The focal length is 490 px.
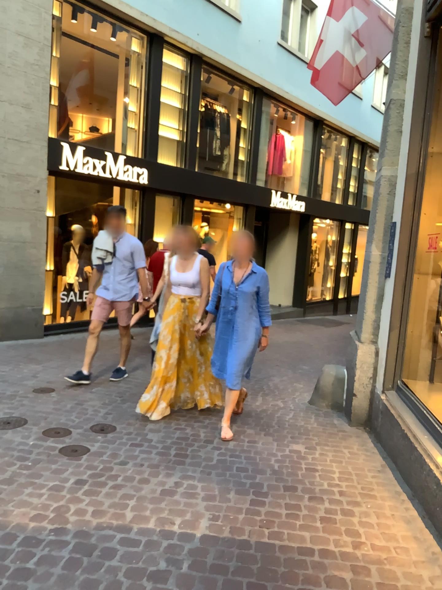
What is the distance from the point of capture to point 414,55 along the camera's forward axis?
144 inches

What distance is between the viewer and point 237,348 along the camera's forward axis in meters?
3.92

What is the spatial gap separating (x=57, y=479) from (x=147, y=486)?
1.72ft

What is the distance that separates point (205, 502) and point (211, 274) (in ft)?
6.34

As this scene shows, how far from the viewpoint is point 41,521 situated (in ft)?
7.88

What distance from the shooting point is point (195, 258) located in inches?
165

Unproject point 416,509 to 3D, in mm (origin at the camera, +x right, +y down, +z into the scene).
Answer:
(1117, 1254, 2809)

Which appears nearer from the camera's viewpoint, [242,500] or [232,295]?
[242,500]

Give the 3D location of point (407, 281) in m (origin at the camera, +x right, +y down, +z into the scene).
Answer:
(1.46, -0.06, 3.86)

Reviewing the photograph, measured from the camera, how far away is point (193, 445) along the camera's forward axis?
3.51 meters

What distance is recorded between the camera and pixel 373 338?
4.18 m

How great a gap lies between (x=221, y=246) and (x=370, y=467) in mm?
2041

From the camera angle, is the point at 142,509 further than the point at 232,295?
No

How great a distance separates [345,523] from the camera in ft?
8.36

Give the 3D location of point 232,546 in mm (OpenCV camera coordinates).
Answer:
(57, 1186, 2277)

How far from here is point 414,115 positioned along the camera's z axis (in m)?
3.67

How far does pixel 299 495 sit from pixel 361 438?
1256mm

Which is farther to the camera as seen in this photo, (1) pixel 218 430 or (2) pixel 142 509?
(1) pixel 218 430

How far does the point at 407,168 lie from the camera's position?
376 centimetres

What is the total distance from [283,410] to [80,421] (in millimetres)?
1756

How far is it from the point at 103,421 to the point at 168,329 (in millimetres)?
895
